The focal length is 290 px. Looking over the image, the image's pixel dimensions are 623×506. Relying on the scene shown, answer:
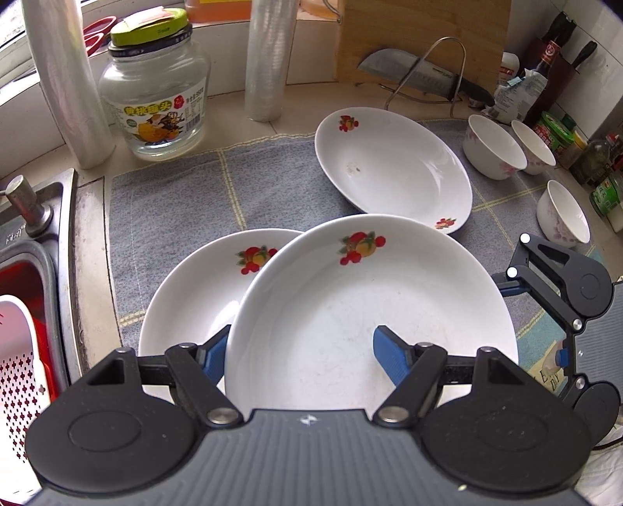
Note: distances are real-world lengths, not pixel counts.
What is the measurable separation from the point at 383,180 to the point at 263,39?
0.200m

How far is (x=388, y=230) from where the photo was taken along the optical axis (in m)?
0.168

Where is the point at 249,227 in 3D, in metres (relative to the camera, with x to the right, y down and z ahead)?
(-0.051, -0.029, 0.247)

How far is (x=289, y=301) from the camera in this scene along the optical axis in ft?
0.490

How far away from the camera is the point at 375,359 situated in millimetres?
157

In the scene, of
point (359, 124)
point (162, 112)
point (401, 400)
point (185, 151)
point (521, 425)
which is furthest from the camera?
point (359, 124)

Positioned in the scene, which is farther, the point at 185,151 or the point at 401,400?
the point at 185,151

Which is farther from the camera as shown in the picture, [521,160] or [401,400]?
[521,160]

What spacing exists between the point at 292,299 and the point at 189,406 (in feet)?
0.294

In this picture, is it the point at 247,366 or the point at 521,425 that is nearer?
the point at 521,425

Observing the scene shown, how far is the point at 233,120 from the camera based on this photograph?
1.045 ft

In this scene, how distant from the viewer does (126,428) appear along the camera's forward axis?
49 mm

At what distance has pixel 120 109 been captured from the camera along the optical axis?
19.8 centimetres

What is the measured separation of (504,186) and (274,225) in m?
0.357

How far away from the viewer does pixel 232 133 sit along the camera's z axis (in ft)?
1.003

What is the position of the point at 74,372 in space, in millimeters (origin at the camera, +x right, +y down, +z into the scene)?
(-186, 88, 161)

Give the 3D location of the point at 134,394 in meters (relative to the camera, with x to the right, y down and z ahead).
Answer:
(-0.046, 0.035, 0.061)

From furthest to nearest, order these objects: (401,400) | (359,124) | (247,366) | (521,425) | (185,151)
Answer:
(359,124) → (185,151) → (247,366) → (401,400) → (521,425)

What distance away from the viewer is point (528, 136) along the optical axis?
0.395 meters

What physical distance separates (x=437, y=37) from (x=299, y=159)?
0.284 meters

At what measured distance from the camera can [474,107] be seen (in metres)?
0.470

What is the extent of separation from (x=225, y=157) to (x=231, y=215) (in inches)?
3.02

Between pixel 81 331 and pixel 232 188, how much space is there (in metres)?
0.194
